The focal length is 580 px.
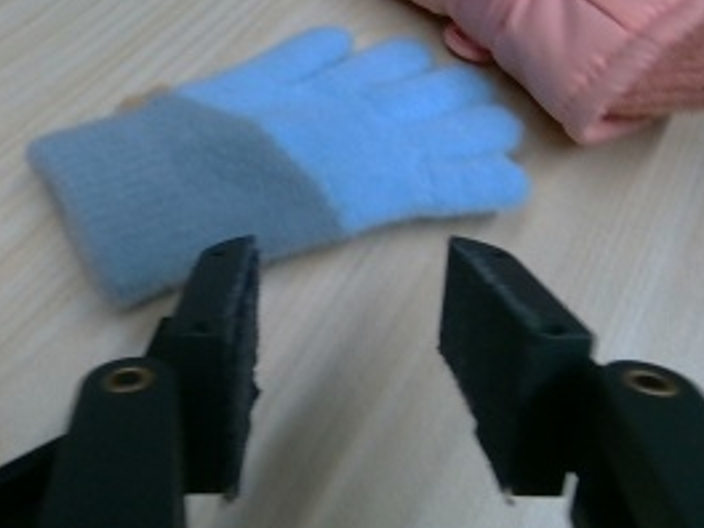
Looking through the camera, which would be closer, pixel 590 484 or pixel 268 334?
pixel 590 484

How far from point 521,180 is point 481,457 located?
3.09 inches

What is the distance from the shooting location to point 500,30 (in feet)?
0.573

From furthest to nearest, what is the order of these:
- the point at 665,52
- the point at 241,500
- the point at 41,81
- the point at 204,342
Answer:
the point at 41,81 → the point at 665,52 → the point at 241,500 → the point at 204,342

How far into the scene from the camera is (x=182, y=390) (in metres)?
0.073

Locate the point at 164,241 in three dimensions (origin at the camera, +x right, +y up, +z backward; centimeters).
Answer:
(-4.6, 0.6, -13.7)

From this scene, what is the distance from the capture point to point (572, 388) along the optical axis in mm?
77

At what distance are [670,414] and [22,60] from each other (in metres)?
0.198

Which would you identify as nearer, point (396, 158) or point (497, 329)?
point (497, 329)

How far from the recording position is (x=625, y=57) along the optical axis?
5.98 inches

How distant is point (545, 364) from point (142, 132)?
12.6 cm

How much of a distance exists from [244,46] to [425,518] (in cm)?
15.2

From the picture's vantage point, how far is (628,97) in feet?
0.533

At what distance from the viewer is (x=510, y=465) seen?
0.265 ft

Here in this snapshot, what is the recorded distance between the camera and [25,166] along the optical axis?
159mm

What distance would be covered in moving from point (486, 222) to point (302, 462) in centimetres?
8.4

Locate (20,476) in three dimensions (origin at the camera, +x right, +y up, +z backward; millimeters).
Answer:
(-37, -24, -62)

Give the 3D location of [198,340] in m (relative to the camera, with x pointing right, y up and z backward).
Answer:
(-0.019, -0.010, -0.072)

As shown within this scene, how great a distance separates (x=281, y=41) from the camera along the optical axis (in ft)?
0.636

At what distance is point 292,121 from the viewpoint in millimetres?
167

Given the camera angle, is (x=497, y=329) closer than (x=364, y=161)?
Yes

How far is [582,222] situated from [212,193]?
0.106 m

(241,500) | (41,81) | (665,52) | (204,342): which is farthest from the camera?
(41,81)
